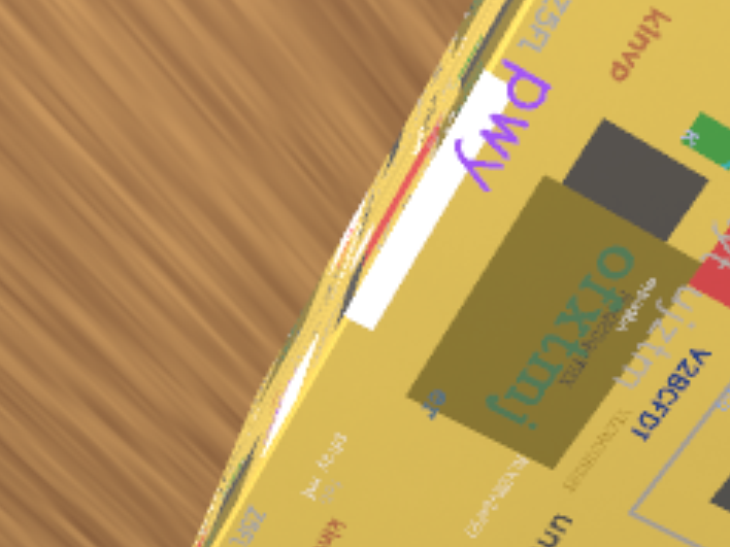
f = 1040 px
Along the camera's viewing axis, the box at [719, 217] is 0.126 metres out.
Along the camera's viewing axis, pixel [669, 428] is 0.138 metres out.
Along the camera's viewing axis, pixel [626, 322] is 0.133 metres out.
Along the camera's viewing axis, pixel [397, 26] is 0.210 metres out.
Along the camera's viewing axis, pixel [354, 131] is 0.220 metres out.
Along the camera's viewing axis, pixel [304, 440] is 0.145 metres out.
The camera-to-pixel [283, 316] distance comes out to 0.239 metres.
